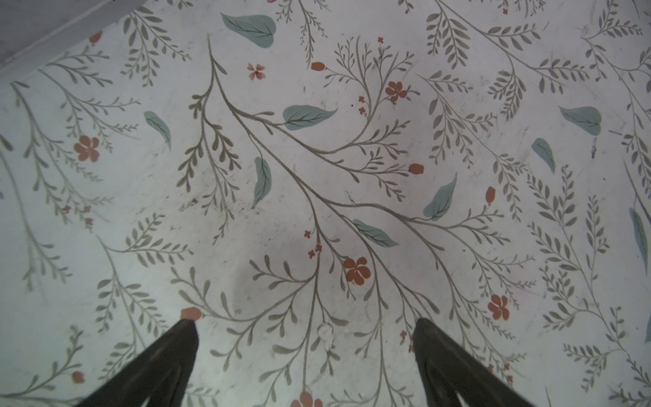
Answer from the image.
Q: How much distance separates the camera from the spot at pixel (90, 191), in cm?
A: 12.3 centimeters
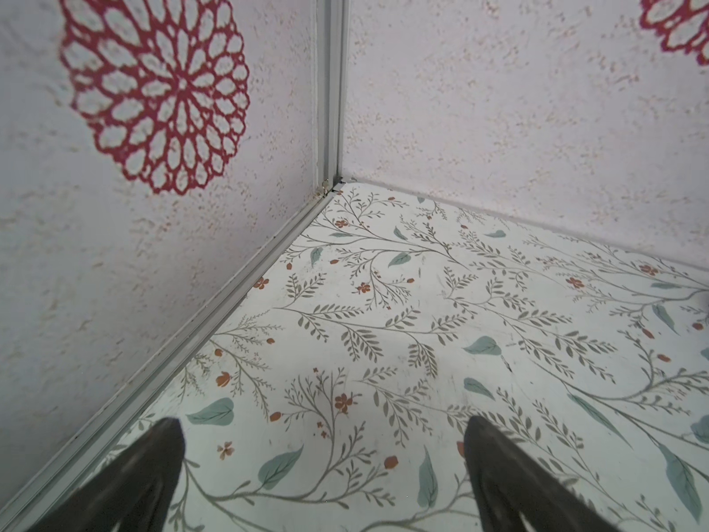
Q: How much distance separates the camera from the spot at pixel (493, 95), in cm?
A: 36.3 centimeters
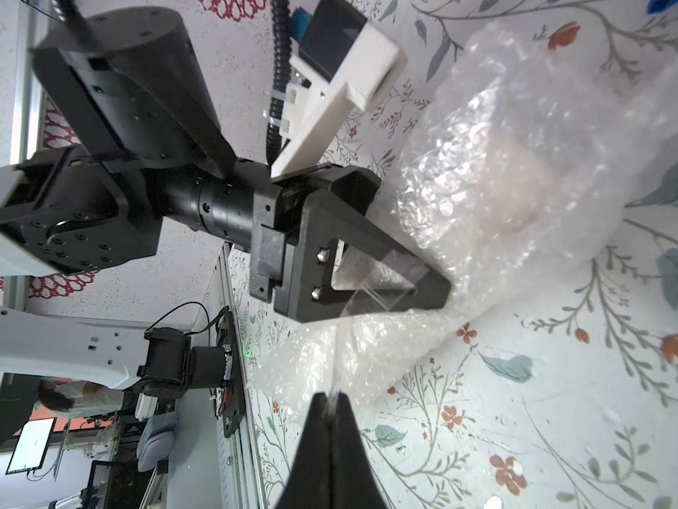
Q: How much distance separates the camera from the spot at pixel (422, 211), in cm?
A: 13.1 centimeters
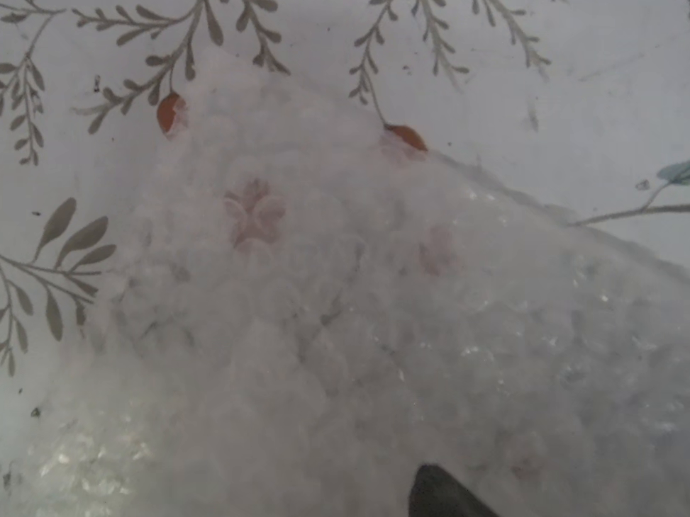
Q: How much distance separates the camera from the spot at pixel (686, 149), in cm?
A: 13.4 centimeters
